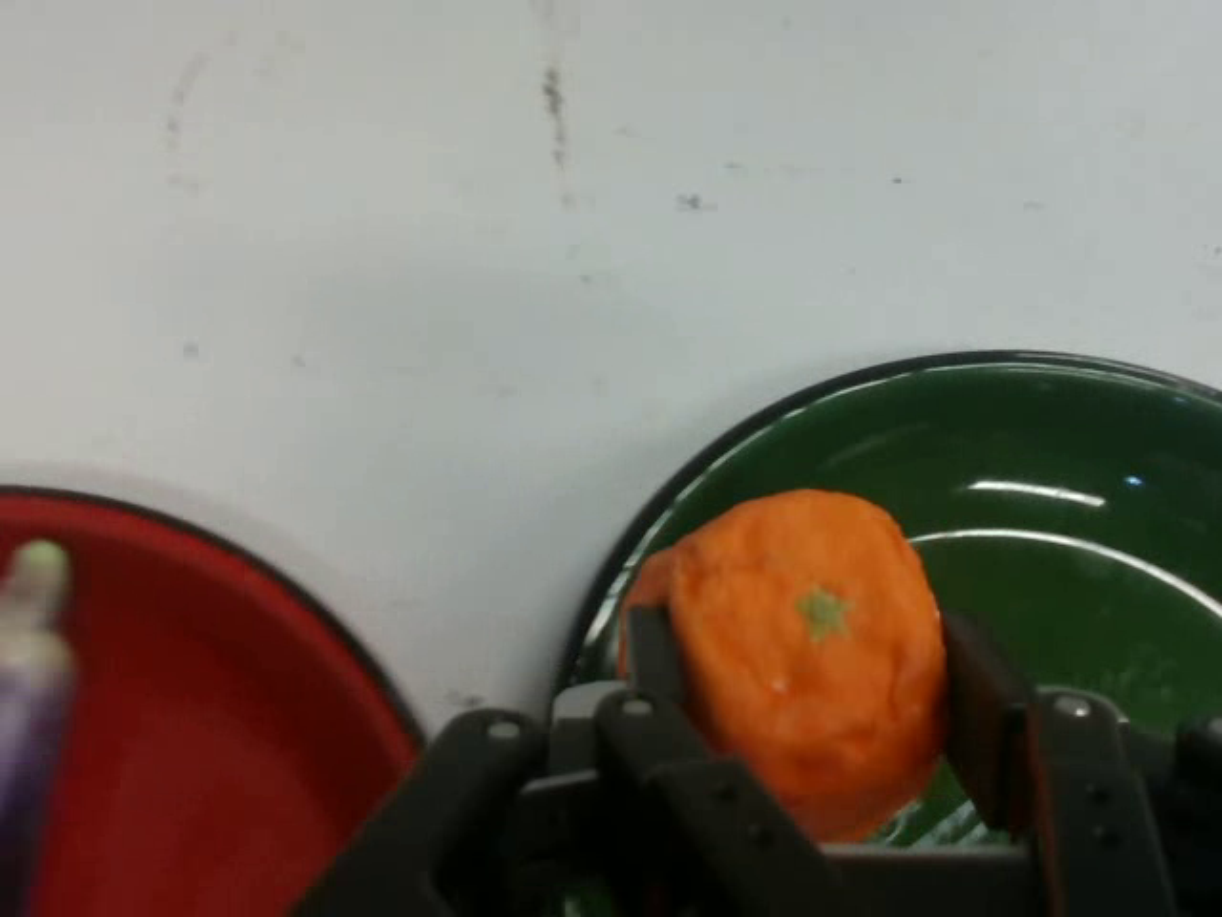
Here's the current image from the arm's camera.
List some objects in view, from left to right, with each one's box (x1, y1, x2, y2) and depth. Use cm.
red plate: [0, 489, 418, 917], 26.2 cm
purple eggplant: [0, 543, 74, 917], 24.5 cm
green plate: [558, 352, 1222, 844], 28.5 cm

